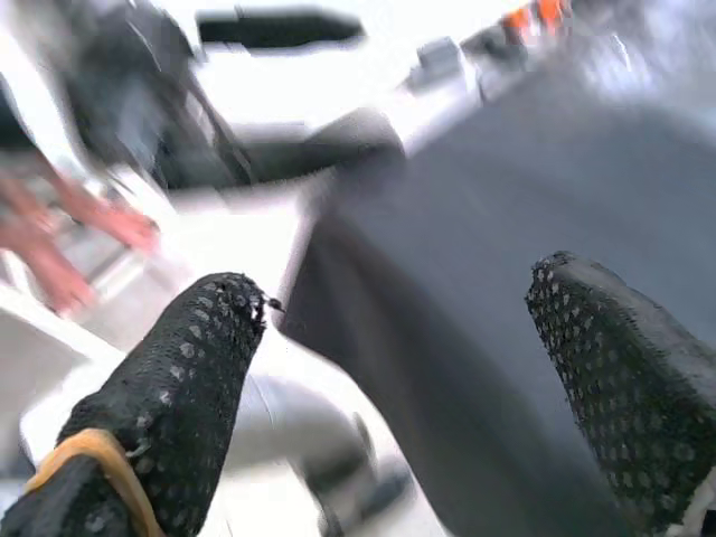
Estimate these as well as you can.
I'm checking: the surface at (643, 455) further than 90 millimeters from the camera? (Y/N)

N

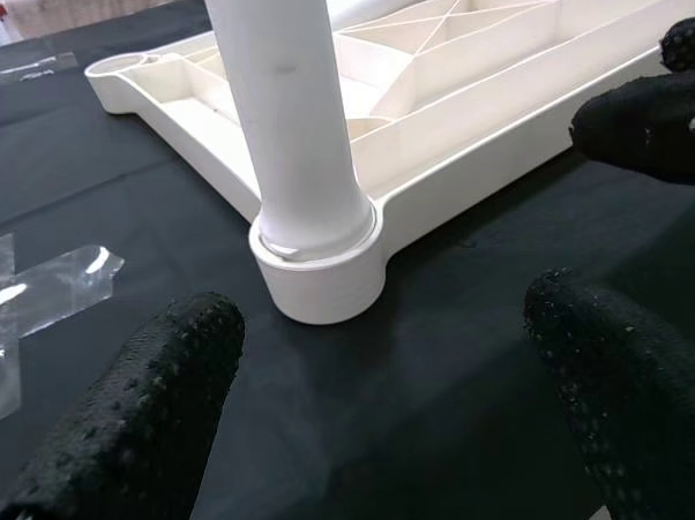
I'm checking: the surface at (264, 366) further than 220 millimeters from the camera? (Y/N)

N

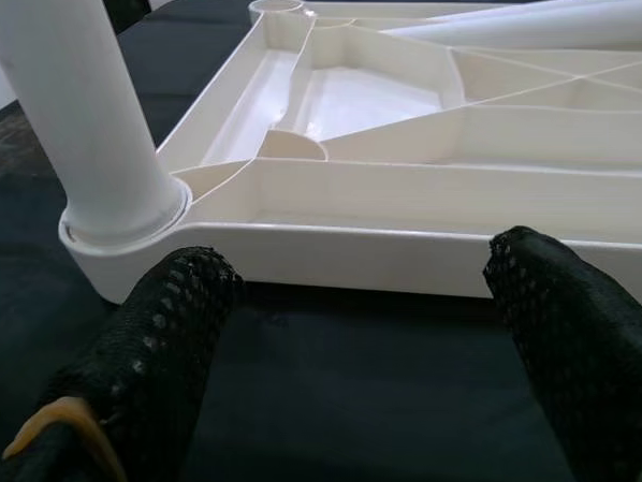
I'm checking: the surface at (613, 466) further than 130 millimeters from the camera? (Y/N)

N

